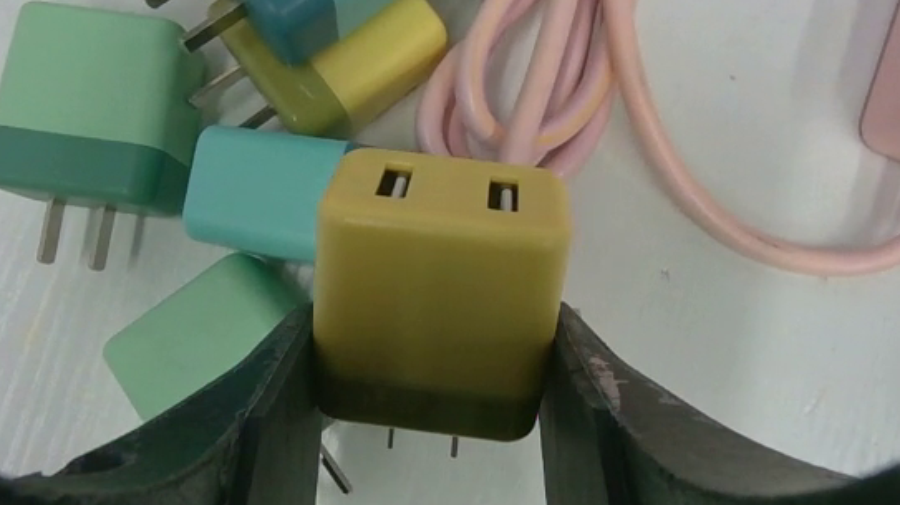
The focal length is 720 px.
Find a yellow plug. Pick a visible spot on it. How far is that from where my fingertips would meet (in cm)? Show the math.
Where the fingertips would meet: pixel (434, 321), depth ≈ 14.9 cm
Yellow plug: pixel (440, 227), depth ≈ 10.7 cm
Ahead = object depth − fingertip depth = 10.7 − 14.9 = -4.2 cm
Right of the fingertips ≈ 0.1 cm
Down from the fingertips ≈ -1.9 cm
Distance = √(ahead² + right² + down²) = √((-4.2)² + 0.1² + (-1.9)²) = 4.6 cm
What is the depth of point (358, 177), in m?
0.114
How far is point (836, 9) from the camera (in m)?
0.199
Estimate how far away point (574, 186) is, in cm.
19.1
